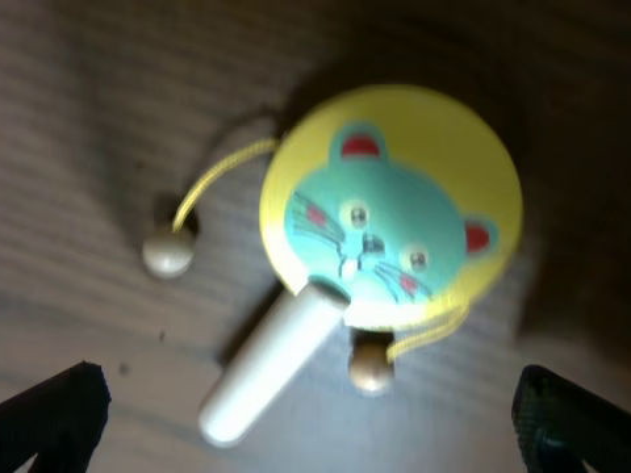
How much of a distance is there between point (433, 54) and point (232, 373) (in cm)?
8.6

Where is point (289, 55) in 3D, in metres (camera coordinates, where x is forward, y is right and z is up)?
(0.077, -0.005, 0.033)

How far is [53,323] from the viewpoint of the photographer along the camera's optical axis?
12.8cm

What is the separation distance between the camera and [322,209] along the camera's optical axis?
0.272 feet

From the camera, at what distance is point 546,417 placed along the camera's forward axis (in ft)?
0.269

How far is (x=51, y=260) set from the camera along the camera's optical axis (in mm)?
113

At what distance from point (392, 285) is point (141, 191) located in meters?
0.060

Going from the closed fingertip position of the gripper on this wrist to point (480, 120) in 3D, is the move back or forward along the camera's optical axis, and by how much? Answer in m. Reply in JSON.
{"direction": "back", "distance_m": 0.022}

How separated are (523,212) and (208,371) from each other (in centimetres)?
9.7

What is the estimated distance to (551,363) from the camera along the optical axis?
0.353 ft

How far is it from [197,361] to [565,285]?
0.100 m

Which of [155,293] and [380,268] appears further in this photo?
[155,293]

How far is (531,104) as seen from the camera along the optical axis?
0.251 feet

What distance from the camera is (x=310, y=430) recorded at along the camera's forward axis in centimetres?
13.7

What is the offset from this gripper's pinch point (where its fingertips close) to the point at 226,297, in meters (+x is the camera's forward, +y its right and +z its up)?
(0.016, -0.020, 0.018)

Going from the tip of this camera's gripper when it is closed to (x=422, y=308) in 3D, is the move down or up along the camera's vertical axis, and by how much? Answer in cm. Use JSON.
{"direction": "up", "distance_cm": 1.8}

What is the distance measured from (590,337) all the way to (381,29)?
85mm

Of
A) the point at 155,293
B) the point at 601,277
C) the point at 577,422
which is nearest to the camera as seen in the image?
the point at 577,422

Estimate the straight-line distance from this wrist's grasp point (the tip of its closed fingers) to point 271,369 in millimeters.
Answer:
10

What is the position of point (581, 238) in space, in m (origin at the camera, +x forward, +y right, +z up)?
(0.089, 0.055, 0.000)

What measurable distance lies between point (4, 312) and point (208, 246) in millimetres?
77

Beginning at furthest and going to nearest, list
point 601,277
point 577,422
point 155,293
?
point 155,293 > point 601,277 > point 577,422

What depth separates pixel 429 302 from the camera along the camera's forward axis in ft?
0.299

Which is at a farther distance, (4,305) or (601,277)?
(4,305)

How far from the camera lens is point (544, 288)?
0.096 m

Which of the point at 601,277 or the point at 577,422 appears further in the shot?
the point at 601,277

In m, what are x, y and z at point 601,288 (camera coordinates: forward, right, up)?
(0.094, 0.062, -0.011)
